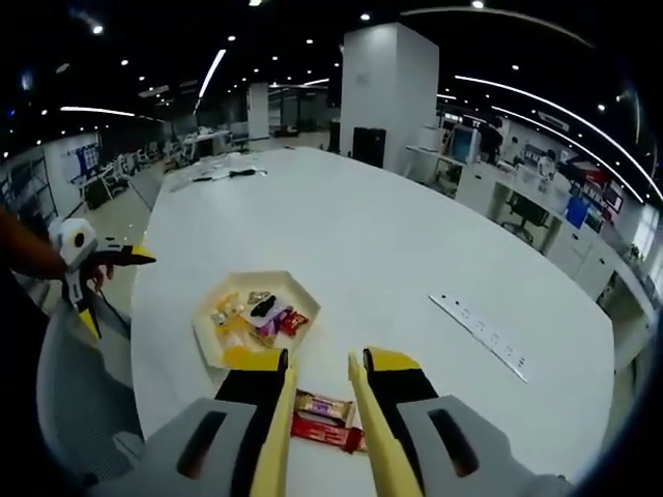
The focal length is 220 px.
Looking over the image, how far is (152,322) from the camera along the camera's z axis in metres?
0.316

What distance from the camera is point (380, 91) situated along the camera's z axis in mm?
2167

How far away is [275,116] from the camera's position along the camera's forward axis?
5.324 metres

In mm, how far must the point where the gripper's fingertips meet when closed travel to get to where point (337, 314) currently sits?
251

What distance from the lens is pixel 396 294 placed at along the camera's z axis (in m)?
0.413

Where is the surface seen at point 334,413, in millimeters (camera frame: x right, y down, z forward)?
(8, 199, 221)

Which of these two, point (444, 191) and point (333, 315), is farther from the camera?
point (444, 191)

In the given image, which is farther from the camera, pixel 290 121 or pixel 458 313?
pixel 290 121

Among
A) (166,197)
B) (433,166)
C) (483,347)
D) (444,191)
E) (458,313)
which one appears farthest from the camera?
(433,166)

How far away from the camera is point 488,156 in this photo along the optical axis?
8.253 ft

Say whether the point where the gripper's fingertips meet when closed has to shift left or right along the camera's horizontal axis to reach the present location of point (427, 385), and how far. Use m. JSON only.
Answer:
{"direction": "right", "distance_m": 0.028}

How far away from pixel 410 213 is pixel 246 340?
2.106 ft

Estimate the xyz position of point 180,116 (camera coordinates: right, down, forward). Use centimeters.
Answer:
(-405.0, -380.6, 412.7)

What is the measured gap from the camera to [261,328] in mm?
306

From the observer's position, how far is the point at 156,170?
3.988 m

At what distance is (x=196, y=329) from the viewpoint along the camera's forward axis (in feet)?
0.953

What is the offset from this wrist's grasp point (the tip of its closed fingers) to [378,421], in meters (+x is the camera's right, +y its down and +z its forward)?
(0.005, -0.001, -0.073)

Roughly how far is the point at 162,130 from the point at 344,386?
6.962 m

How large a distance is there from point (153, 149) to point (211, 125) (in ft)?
6.089

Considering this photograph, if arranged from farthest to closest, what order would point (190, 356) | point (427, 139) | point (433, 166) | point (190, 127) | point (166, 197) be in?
point (190, 127), point (433, 166), point (427, 139), point (166, 197), point (190, 356)

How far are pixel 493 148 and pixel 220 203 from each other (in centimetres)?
437.3

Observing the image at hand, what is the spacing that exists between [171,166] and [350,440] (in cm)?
616.4

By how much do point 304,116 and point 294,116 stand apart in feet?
0.893

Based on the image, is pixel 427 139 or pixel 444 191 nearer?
pixel 427 139

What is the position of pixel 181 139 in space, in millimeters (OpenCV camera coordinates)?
(-4069, -3214, 4495)

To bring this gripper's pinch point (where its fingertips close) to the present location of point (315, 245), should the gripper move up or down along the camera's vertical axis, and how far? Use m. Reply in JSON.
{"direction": "up", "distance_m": 0.075}

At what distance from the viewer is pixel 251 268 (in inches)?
18.15
